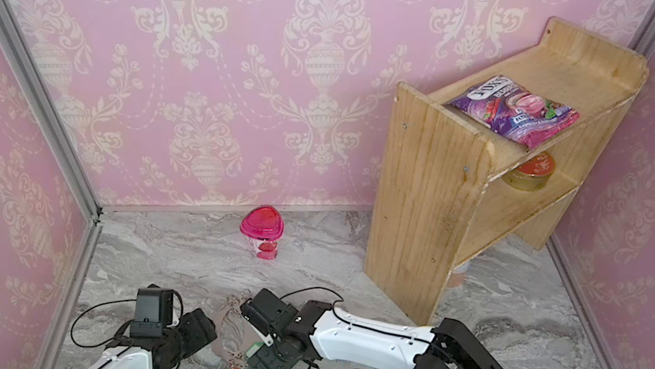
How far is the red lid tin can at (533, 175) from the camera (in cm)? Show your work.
True size ~ 10.1 cm
Endpoints: (511, 188), (555, 162)
Size in the image = sqrt((555 - 511)**2 + (188 - 162)**2) = 51 px
Focal length ~ 470 px
Distance from the camera = focal length * true size / size in the image = 470 * 10.1 / 51 = 93.1 cm
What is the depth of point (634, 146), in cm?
95.8
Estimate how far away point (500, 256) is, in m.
1.14
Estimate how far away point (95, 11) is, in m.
0.89
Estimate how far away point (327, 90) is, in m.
1.01
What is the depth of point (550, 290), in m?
1.07
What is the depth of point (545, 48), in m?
0.92
